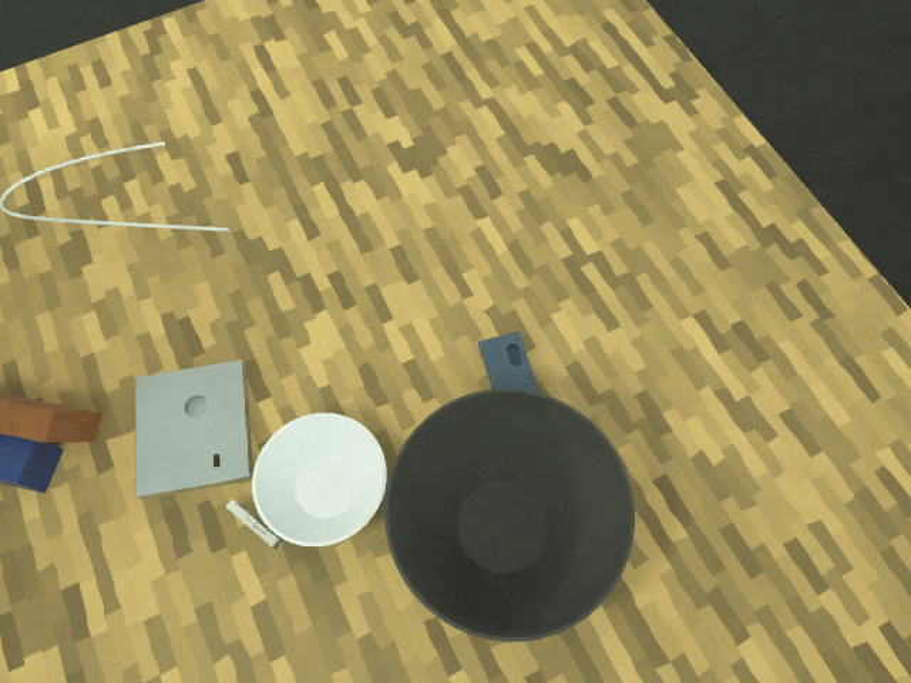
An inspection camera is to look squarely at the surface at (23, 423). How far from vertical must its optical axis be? 16°.
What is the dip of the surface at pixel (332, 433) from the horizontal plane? 54°.
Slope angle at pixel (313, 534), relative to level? 56°.
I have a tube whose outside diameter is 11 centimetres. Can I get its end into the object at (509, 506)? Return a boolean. True
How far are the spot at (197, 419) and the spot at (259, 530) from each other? 14 centimetres.
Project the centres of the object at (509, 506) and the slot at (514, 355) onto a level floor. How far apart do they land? 18 centimetres.
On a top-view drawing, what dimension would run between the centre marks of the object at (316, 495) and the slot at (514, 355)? 24 centimetres.
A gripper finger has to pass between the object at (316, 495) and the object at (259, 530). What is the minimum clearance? 1 centimetre.
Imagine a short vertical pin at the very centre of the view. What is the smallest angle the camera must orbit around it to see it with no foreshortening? 67°.
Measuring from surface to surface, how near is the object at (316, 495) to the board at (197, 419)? 3 centimetres.
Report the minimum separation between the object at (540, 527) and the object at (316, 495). 3 centimetres.
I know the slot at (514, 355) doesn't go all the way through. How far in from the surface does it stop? 1 centimetre.
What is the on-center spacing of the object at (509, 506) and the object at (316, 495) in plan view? 18 centimetres.
